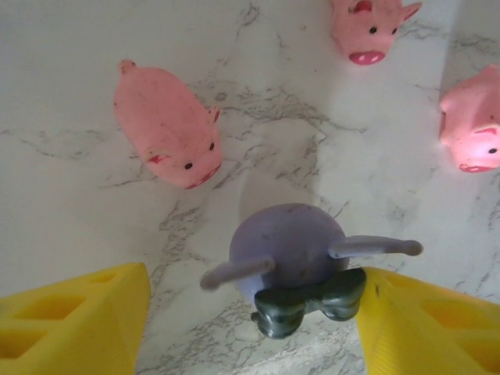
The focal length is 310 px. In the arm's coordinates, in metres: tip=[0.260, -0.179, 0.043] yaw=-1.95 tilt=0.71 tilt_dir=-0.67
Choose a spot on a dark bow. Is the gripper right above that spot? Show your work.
Dark bow: at (280, 310)
Where the gripper would land: (252, 281)
Offset right in the picture ≈ 0.003 m
Offset up in the picture ≈ -0.004 m
Picture right, in the arm's axes = (cos(yaw), sin(yaw)) = (cos(-1.95), sin(-1.95)) = (-0.370, -0.929)
Picture up, in the arm's axes = (-sin(yaw), cos(yaw)) = (0.929, -0.370)
Move = offset right × picture right + offset up × picture up = 0.003 × (-0.370, -0.929) + (-0.004) × (0.929, -0.370) = (-0.005, -0.001) m
Target = tip + move = (0.260, -0.179) + (-0.005, -0.001) = (0.255, -0.180) m
Distance to move = √((-0.005)² + (-0.001)²) = 0.005 m
Lined up (within 0.02 m)? 0.005 < 0.02, so yes
